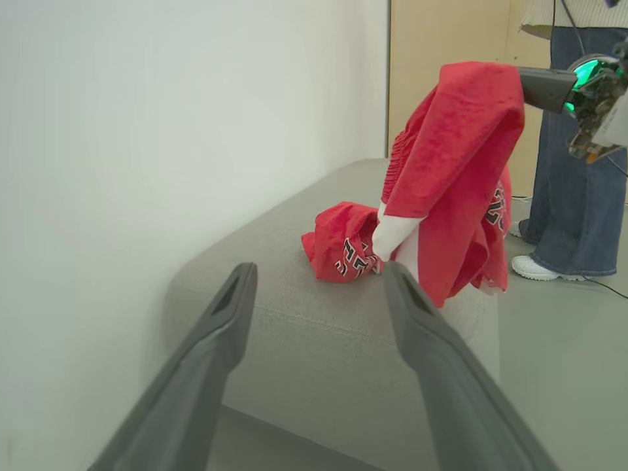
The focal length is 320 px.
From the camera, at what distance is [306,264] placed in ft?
1.742

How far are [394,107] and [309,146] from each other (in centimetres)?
99.0

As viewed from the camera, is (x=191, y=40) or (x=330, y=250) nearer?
(x=330, y=250)

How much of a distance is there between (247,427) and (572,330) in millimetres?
876

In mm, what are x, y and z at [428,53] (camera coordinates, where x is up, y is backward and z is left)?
(973, -1645, -616)

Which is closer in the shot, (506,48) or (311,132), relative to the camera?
(311,132)

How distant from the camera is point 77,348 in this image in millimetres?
525

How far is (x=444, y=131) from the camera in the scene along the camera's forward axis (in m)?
0.226

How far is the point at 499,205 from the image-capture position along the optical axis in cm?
28.6

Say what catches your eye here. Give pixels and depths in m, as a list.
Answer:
- seat (299, 308): 0.464 m

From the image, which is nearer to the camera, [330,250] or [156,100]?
[330,250]

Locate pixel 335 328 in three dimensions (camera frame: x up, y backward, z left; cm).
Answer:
(-12.6, -43.1, -2.9)

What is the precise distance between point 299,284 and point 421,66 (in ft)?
5.473

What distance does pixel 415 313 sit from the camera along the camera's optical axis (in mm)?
81

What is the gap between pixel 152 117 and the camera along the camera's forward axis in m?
0.569

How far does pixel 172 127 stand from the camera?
60.7cm

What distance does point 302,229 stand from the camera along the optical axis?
64.3 cm
